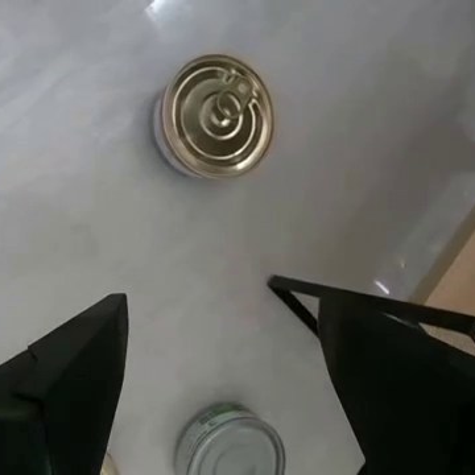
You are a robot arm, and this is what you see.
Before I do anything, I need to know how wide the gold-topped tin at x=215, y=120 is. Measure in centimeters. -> ~8.6 cm
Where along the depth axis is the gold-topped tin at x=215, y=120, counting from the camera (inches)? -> ~11.7 in
